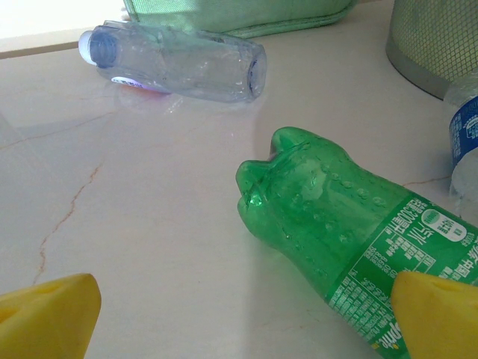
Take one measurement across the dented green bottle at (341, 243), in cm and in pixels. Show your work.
True size ~ 5.3 cm
Opposite edges: (308, 280), (396, 184)
Size in pixels = sqrt((396 - 308)**2 + (280 - 184)**2) = 130 px
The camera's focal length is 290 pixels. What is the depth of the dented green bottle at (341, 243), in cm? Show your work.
Depth = focal length * true size / size in pixels = 290 * 5.3 / 130 = 11.8 cm
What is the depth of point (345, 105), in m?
0.245
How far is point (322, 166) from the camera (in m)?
0.126
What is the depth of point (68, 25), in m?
0.376
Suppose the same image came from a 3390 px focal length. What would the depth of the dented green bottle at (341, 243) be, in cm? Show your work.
Depth = focal length * true size / size in pixels = 3390 * 5.3 / 130 = 138.2 cm
